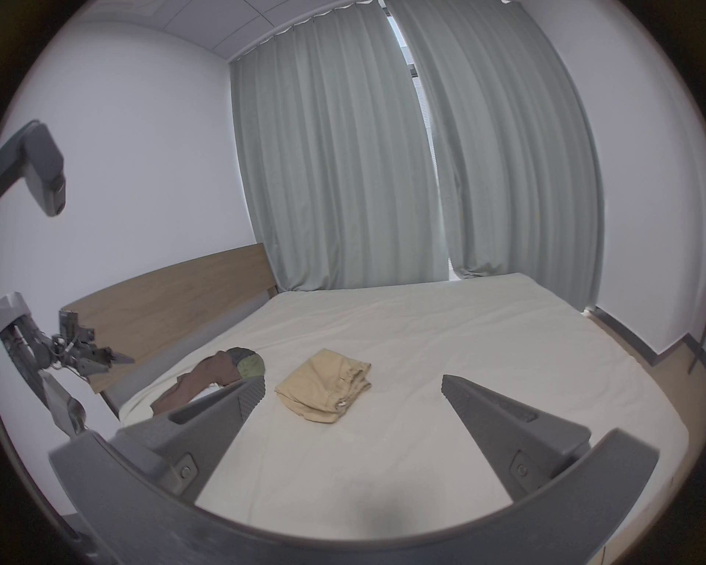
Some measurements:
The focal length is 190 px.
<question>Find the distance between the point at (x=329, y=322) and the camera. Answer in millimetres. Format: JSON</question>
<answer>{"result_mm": 983}</answer>
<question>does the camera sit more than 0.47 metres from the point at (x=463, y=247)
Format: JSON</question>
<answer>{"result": true}</answer>
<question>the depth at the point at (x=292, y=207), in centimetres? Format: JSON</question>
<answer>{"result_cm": 141}</answer>
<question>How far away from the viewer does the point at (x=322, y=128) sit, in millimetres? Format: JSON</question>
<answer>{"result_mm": 1147}</answer>
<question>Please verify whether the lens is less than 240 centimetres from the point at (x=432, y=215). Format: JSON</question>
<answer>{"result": true}</answer>
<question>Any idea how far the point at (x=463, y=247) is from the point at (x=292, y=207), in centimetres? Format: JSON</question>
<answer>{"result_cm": 130}</answer>
